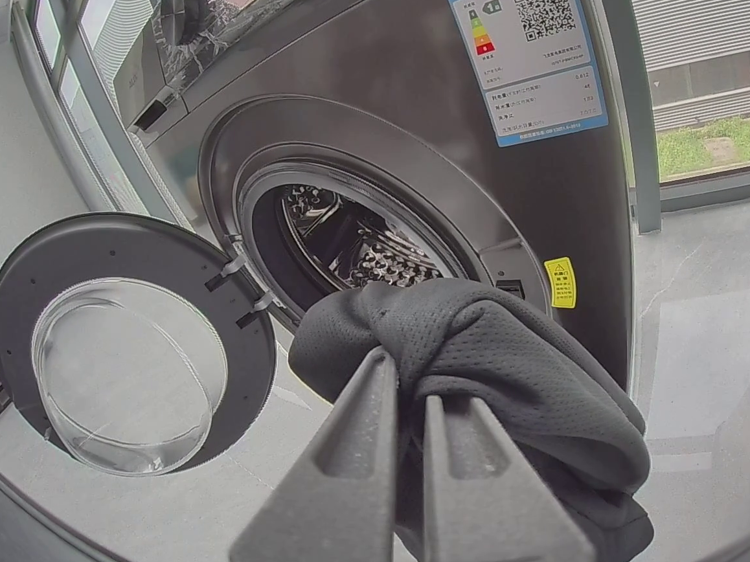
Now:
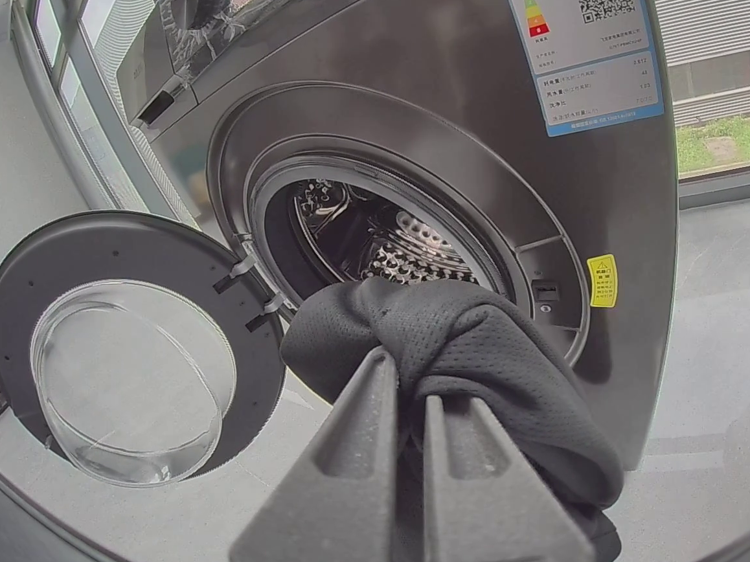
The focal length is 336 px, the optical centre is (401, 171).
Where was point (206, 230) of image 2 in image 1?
[199, 231]
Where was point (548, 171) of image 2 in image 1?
[502, 179]
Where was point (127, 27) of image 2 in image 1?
[126, 32]
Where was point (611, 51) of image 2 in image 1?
[554, 66]
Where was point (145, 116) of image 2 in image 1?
[140, 123]
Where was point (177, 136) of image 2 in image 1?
[171, 142]
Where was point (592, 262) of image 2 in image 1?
[550, 265]
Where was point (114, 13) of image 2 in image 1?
[113, 17]
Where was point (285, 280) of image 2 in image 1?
[273, 279]
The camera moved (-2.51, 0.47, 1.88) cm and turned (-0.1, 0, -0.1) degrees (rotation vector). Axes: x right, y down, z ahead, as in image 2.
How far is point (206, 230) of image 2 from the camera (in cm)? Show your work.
Match in image 1: (199, 231)
Lens distortion: too large to triangulate
Depth ≈ 47.6 cm
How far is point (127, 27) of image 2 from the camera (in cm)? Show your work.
Match in image 1: (126, 32)
Lens distortion: too large to triangulate
Depth ≈ 143.1 cm
